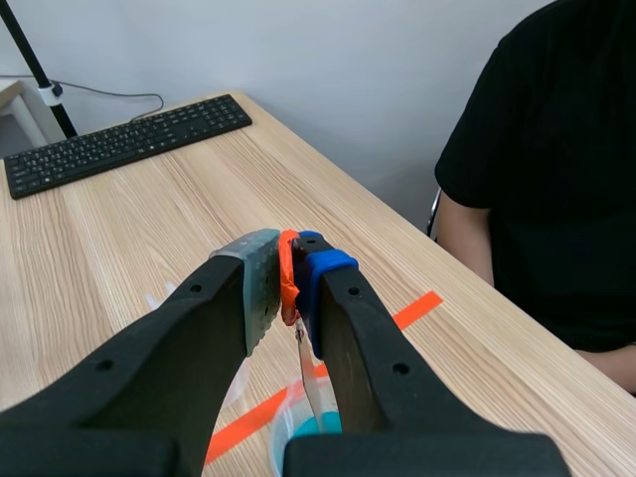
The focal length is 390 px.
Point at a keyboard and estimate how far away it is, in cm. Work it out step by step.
Pixel: (120, 144)
Opposite edges: (7, 179), (240, 106)
Span in pixels = √((240 - 7)² + (179 - 106)²) = 244 px
Physical span ≈ 41.6 cm
Depth = focal length · physical span / span in pixels = 390 · 41.6 / 244 = 66.5 cm
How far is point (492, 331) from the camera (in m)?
0.43
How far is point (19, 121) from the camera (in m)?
0.96
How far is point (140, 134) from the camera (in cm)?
71.1
